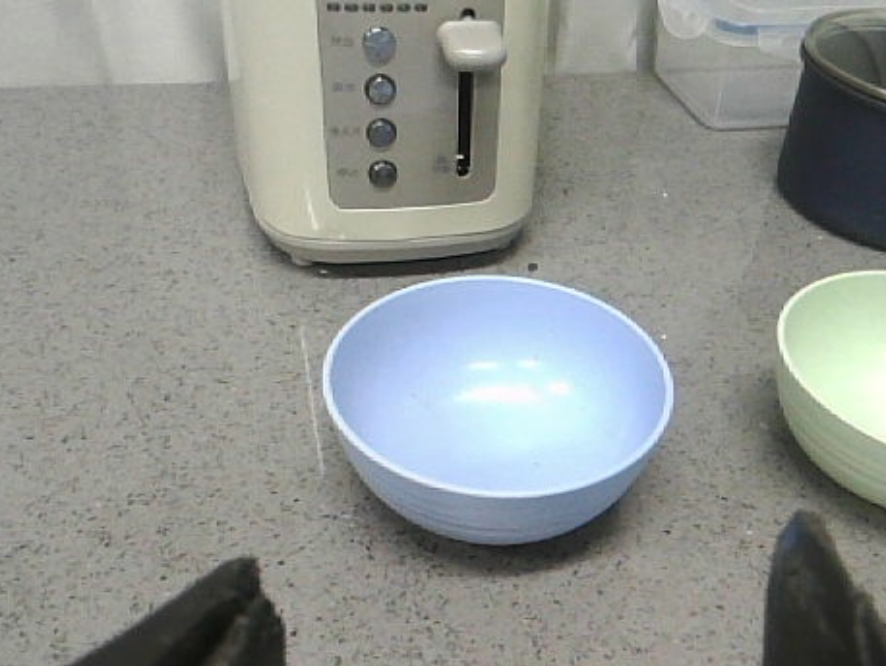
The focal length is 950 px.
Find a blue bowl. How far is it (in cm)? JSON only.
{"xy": [502, 405], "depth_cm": 41.4}
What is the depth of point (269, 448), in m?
0.401
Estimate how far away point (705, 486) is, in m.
0.405
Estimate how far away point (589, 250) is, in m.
0.541
